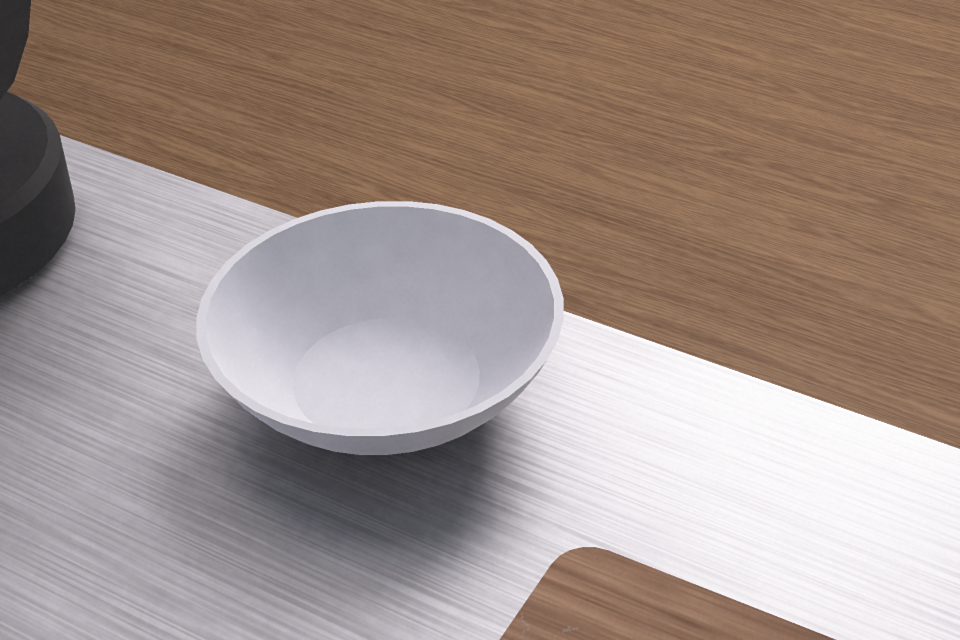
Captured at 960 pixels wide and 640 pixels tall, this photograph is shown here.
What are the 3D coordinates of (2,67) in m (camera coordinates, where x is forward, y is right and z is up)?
(0.532, -0.160, 0.084)

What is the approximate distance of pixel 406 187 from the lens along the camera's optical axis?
5.933 feet

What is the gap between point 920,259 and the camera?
5.524 ft

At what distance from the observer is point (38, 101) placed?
77.54 inches

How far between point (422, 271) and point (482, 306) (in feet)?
0.085

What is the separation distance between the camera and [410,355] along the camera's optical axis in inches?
20.42

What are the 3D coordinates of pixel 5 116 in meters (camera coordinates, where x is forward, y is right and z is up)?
(0.579, -0.173, 0.074)

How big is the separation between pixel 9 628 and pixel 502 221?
133.6 centimetres

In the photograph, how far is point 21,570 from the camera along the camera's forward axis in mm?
457

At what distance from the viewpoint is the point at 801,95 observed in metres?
1.937

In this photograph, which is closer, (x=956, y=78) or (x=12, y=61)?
(x=12, y=61)

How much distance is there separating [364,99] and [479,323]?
57.62 inches

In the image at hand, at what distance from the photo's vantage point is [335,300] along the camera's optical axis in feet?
1.747

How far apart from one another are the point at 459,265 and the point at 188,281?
3.91 inches

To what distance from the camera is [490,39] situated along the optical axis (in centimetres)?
205.8

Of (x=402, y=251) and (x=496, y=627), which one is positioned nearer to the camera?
(x=496, y=627)

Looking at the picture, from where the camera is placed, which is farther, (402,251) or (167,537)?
(402,251)
